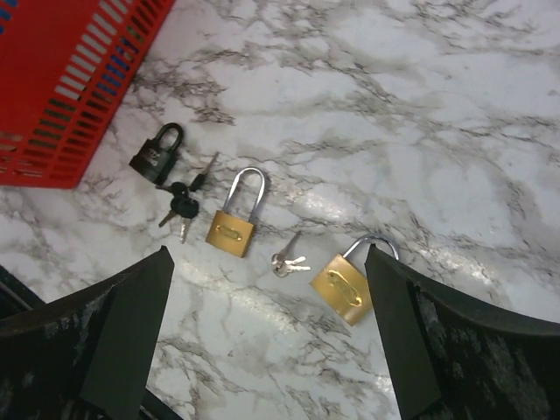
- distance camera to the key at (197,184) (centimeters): 46.5
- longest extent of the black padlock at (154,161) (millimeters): 85
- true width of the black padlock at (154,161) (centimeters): 5.0
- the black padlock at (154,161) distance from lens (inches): 18.8
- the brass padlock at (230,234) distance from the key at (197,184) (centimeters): 8.7
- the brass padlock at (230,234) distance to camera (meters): 0.437
